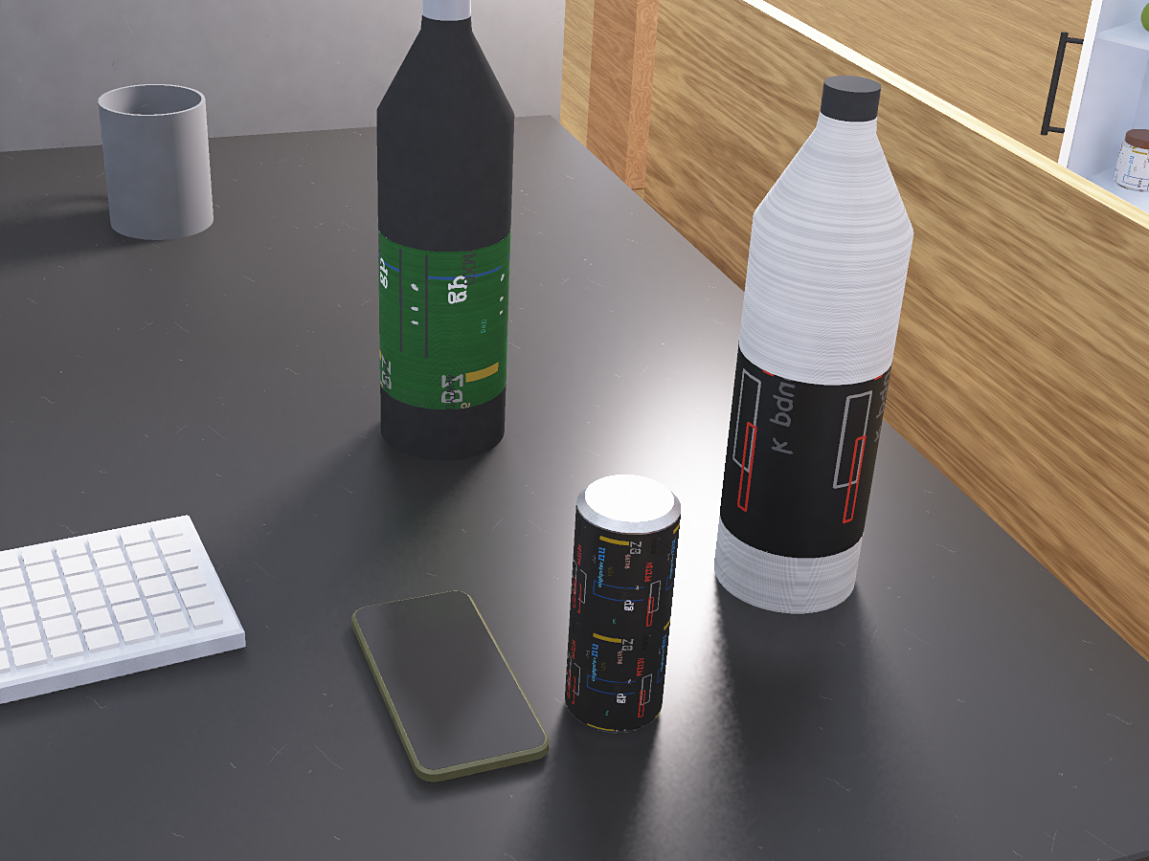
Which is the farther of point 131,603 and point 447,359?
point 447,359

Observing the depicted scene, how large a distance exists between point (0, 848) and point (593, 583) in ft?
1.01

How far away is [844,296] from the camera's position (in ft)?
2.70

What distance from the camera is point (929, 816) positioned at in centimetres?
77.8

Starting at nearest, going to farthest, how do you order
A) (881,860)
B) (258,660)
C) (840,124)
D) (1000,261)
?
(881,860), (840,124), (258,660), (1000,261)

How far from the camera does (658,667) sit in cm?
80.8

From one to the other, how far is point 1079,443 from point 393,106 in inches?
22.11

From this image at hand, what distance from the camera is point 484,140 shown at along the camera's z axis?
3.145 ft

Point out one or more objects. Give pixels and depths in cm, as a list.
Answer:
- phone (448, 687): 83.5 cm
- mug (156, 161): 133.7 cm

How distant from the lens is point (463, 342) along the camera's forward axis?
3.348 feet

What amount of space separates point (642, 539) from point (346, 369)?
0.47m

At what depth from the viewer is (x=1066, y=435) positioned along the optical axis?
1.16m

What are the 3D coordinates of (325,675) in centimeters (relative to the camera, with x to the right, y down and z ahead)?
(-13.8, 13.6, 85.2)

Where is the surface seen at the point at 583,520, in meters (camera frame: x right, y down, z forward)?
(0.005, 0.045, 0.767)

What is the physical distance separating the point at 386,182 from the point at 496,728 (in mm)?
368

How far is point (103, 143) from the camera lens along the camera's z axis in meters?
1.35

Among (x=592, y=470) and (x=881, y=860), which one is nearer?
(x=881, y=860)

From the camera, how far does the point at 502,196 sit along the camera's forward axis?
991 millimetres
